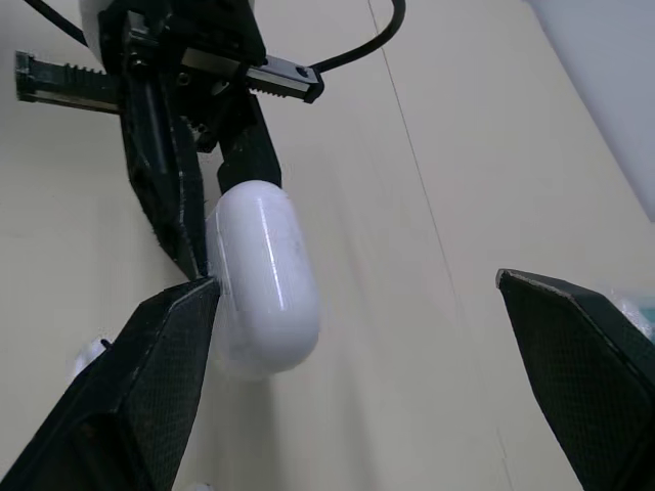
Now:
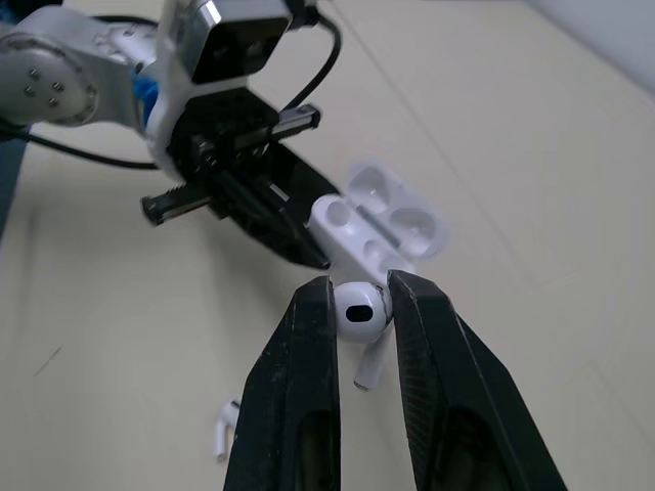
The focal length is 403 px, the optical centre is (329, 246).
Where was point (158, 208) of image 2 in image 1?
moved
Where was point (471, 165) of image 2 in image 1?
[448, 153]
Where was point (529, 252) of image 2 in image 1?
[477, 258]
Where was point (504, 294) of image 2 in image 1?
[445, 292]
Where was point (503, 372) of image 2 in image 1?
on the gripper
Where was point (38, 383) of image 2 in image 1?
out of view
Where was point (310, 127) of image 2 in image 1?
moved
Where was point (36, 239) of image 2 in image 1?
out of view
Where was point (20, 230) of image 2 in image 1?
out of view
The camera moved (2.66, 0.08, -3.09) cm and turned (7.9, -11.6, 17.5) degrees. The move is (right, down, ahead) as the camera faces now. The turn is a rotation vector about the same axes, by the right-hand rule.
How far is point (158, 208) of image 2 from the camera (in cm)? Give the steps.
Same point in image 1: it moved, so can't triangulate
Estimated depth ≈ 17.3 cm
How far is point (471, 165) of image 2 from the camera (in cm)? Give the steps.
Same point in image 1: (448, 153)
Lens distortion: small
Without the rotation = (448, 153) rotated by (-7.9, 11.6, -17.5) degrees = (509, 159)
Disparity in x = 509 − 471 = 38 px
Pixels from centre = 509 − 329 = 180 px
Depth = (focal length × move right − pixels from centre × move ahead) / disparity = (403 × 2.66 − 180 × (-3.09)) / 38 = (1071.98 − (-556.2)) / 38 = 1628.18 / 38 = 42.8 cm
